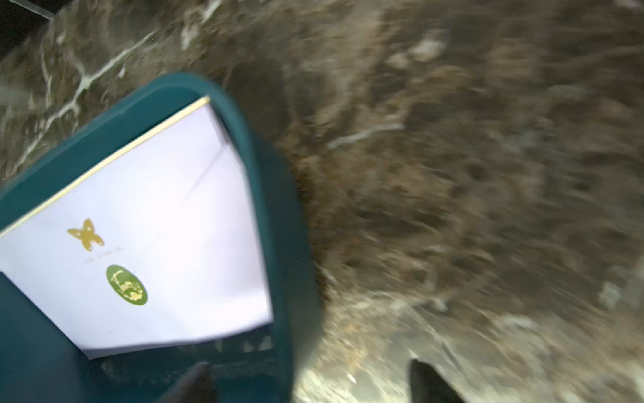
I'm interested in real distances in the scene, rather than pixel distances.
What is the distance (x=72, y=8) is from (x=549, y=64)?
401 millimetres

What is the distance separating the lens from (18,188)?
15.7cm

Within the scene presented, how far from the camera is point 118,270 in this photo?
6.24 inches

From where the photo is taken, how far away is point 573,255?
0.387 feet

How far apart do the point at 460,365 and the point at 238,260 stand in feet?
0.40

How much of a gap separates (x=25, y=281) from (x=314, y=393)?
0.740ft

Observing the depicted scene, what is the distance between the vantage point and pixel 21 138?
295 mm

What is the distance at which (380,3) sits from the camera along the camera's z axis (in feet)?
0.52

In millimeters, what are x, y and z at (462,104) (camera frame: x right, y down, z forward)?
(69, -44, 138)

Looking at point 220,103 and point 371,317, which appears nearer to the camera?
point 220,103

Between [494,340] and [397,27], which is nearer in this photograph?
[494,340]

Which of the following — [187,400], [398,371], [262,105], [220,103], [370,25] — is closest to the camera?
[187,400]

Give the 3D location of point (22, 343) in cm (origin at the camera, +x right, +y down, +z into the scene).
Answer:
(-22.0, 9.7, 17.6)

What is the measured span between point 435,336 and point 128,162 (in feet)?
0.58

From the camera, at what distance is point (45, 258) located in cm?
16.9

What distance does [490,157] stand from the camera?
0.434ft

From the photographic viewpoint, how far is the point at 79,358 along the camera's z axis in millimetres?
197

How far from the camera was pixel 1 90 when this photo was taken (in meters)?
0.32

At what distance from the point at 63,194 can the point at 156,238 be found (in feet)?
0.21

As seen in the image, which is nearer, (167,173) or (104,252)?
(167,173)

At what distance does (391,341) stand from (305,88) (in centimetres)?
14.6

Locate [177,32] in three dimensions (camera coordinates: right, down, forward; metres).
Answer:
(-0.115, -0.124, 0.213)

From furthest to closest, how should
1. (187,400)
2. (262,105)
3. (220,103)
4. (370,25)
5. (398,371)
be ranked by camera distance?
(262,105)
(370,25)
(398,371)
(220,103)
(187,400)
